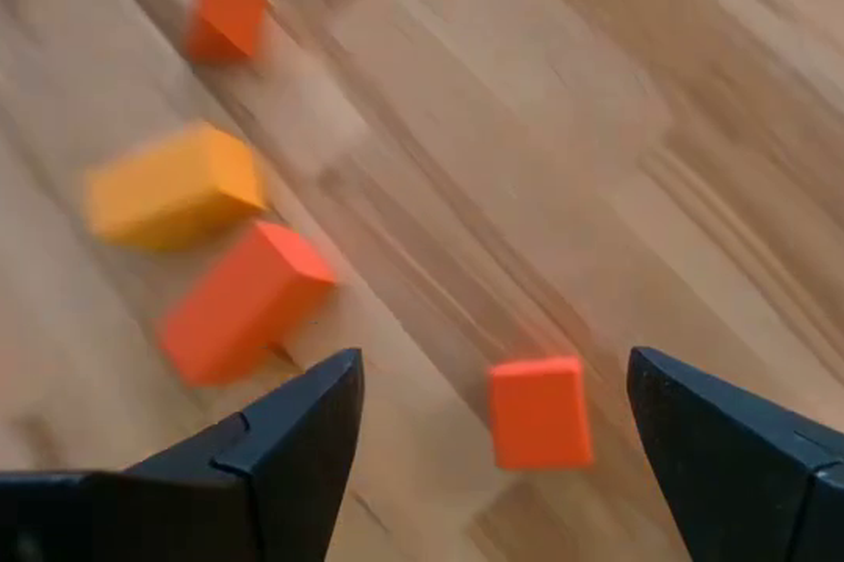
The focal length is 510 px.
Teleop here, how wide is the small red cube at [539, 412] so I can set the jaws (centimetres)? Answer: Probably around 3.3 centimetres.
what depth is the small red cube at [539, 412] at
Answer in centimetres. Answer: I'd say 16.6 centimetres.
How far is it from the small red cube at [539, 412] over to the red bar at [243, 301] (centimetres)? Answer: The distance is about 10.9 centimetres.
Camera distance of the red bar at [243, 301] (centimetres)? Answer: Roughly 18.0 centimetres.
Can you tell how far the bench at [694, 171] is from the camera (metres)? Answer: Close to 0.178 metres.
